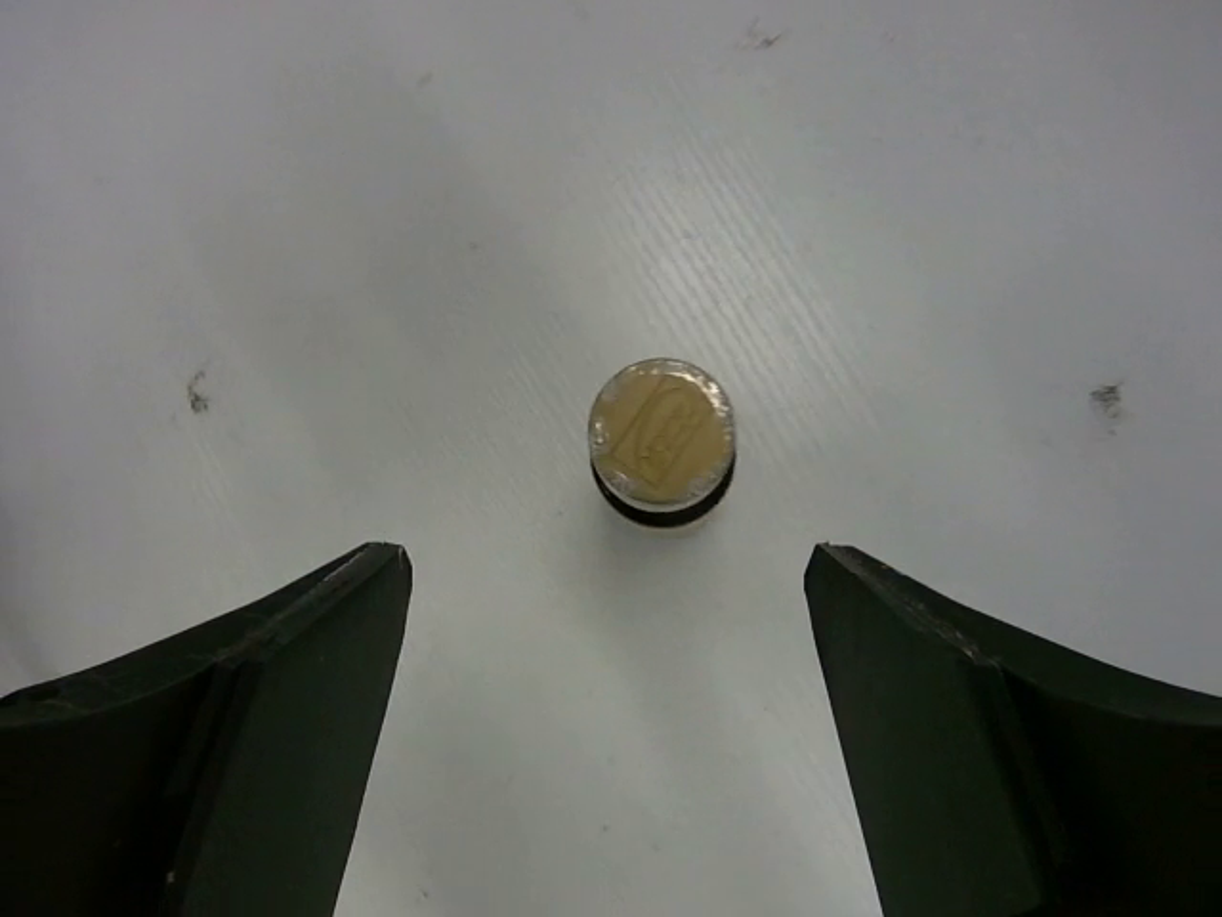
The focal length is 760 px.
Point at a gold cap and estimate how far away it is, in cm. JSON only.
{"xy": [663, 415], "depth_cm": 13.9}
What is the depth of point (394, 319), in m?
0.300
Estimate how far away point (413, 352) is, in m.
0.298
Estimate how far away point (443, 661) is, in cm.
28.7
